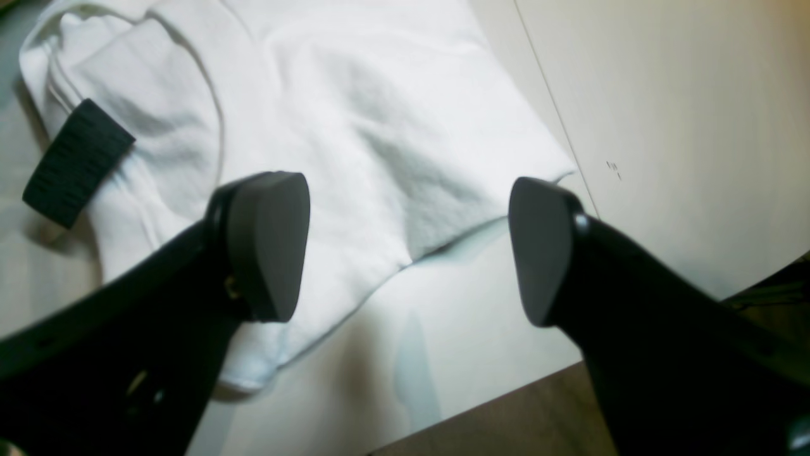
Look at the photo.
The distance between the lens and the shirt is 19 cm.
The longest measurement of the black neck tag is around 5 cm.
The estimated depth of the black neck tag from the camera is 13 cm.
